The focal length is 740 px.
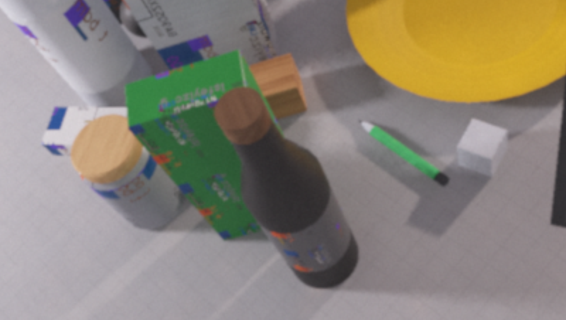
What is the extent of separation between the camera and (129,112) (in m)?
0.511

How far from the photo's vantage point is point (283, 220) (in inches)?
19.78

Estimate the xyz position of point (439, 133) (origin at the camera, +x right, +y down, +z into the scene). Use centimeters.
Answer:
(13.9, -2.3, 66.1)

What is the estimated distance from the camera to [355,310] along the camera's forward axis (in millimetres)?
600

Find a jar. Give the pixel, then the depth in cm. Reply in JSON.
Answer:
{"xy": [125, 173], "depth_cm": 61.3}

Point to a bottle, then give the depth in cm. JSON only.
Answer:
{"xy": [287, 193], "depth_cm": 48.9}

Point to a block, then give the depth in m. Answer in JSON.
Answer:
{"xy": [483, 147], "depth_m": 0.608}

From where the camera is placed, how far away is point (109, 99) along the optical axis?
75.3 cm

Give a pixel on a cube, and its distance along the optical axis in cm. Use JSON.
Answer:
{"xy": [280, 85], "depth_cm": 68.3}

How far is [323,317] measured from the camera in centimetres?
60.5

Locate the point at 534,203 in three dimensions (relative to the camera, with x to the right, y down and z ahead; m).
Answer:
(0.207, 0.036, 0.605)

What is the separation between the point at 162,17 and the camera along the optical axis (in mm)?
669

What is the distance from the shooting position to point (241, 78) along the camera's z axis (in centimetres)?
49.9

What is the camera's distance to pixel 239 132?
43.5 cm
